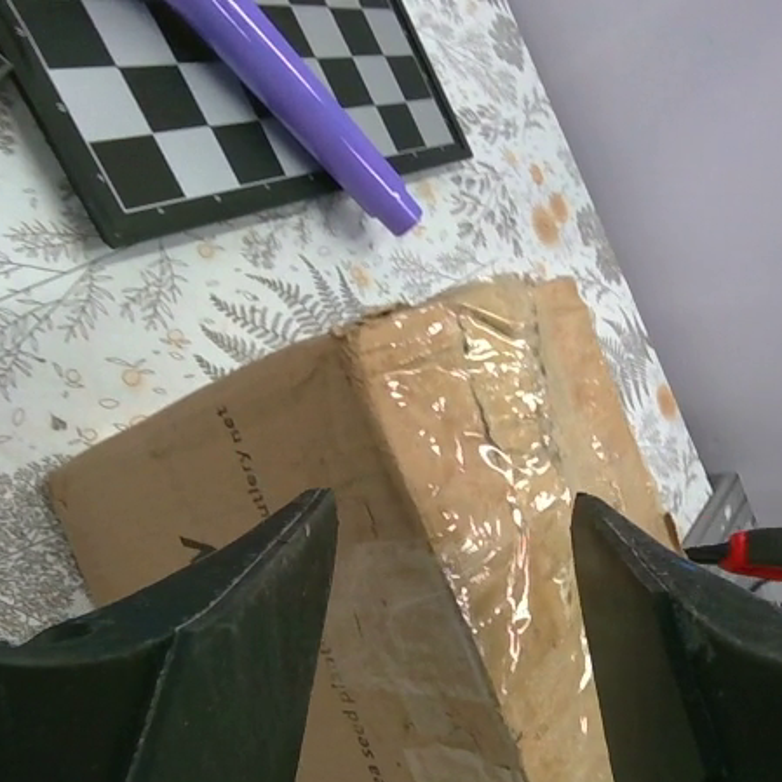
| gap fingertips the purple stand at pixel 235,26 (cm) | 33.3 |
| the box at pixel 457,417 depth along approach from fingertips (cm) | 2.8 |
